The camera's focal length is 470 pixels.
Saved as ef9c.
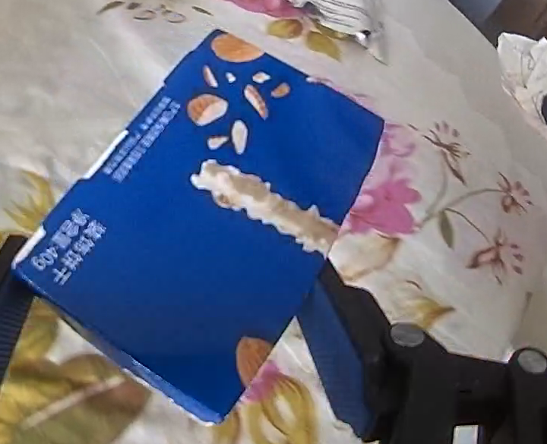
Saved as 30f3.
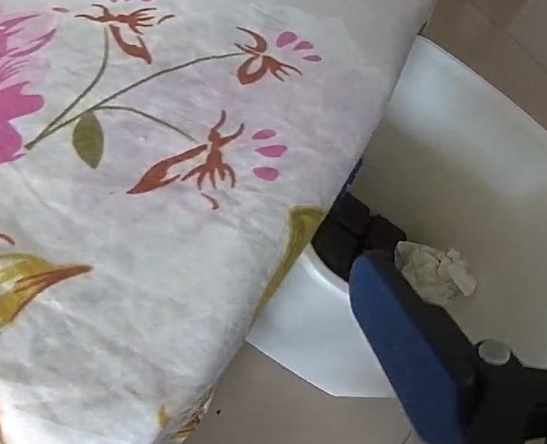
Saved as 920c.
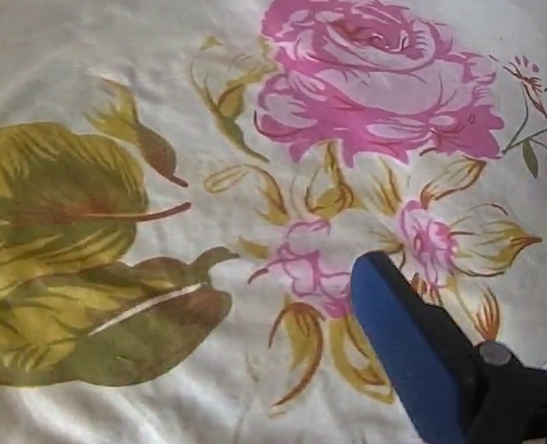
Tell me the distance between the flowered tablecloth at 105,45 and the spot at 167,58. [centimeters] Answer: approximately 3.3 cm
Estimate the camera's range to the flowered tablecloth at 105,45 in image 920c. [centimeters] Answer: approximately 21.1 cm
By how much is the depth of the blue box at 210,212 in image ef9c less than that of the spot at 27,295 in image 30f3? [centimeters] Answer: 3.8 cm
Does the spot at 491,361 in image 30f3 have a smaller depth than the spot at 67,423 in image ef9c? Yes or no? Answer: yes
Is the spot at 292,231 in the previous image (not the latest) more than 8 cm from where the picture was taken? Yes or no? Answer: yes
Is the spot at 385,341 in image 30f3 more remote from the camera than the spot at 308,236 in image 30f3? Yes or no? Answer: no
